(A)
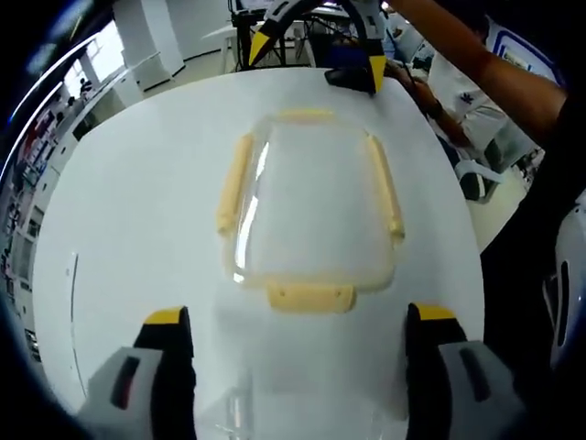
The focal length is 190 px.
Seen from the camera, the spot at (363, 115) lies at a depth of 24 cm.
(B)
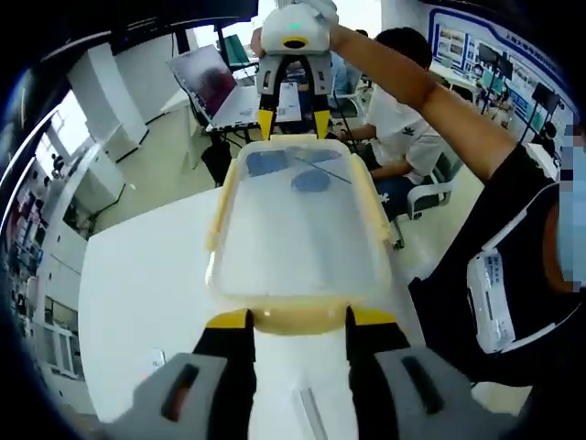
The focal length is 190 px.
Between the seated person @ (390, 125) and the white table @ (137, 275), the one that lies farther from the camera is the seated person.
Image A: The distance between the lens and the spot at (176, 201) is 18 cm.
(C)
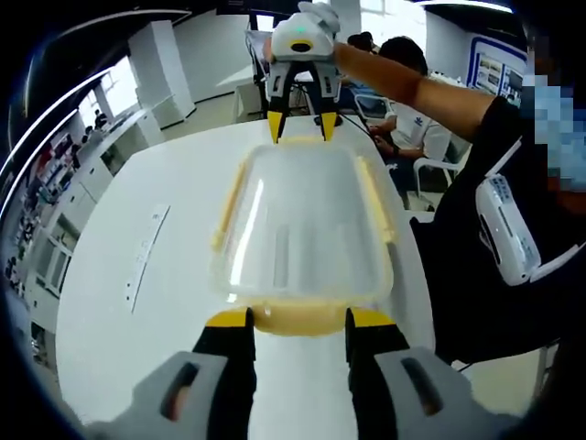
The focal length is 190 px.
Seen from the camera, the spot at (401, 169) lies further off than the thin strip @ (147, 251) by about 48 cm.
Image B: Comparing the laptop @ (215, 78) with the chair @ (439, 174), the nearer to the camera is the laptop.
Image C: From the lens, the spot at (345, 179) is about 21 cm away.
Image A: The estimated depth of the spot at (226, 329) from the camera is 13 cm.
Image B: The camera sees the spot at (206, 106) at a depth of 42 cm.
